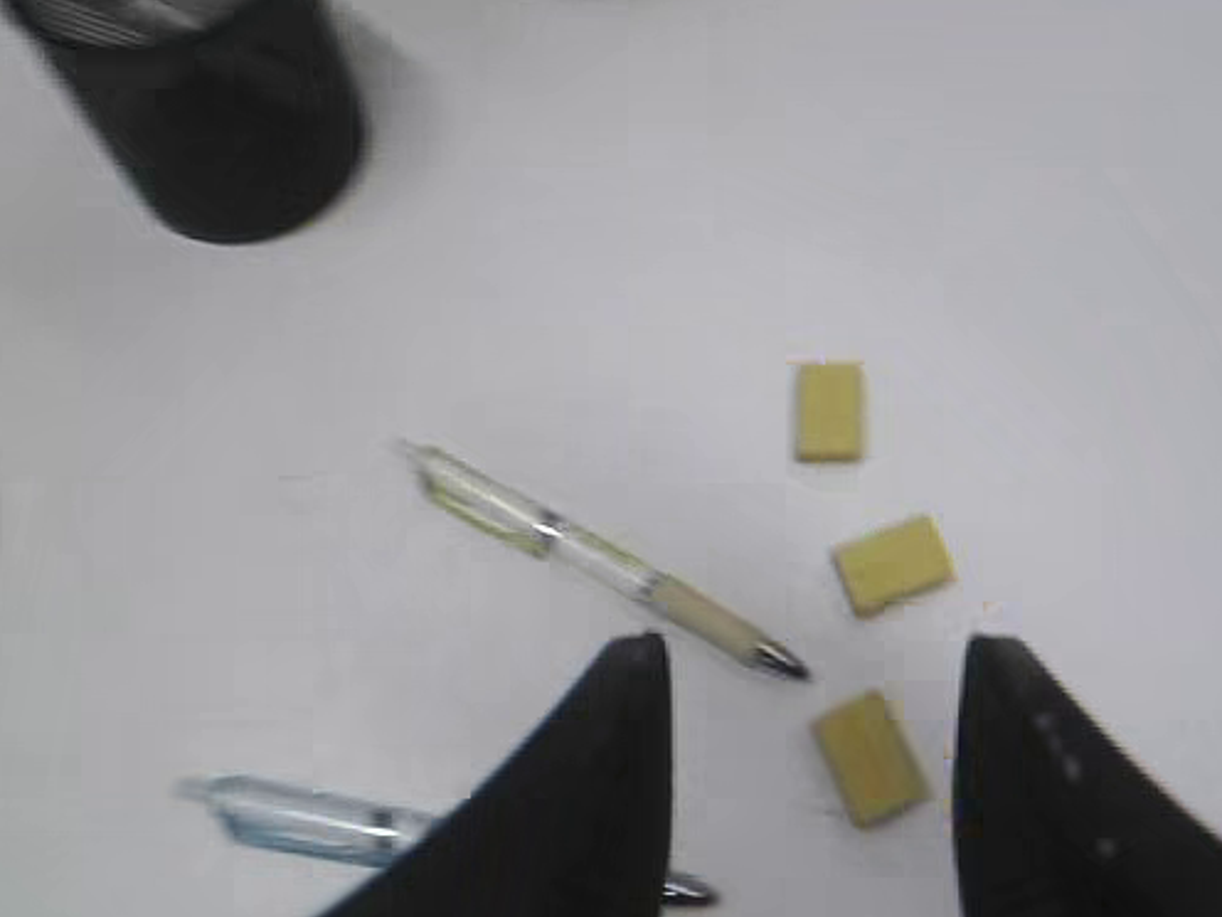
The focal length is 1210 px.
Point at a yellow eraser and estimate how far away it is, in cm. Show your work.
Location: (861, 738)
Edge pixels: (844, 707), (894, 813)
Span in the image = √((894 - 844)² + (813 - 707)²) = 117 px
True span ≈ 3.2 cm
Distance from the camera = focal length · true span / span in the image = 1210 · 3.2 / 117 = 33.1 cm
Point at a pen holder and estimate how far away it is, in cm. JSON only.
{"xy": [225, 112], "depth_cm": 35.7}
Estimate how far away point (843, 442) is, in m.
0.39
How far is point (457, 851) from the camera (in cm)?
8.0
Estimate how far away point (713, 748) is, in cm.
35.8
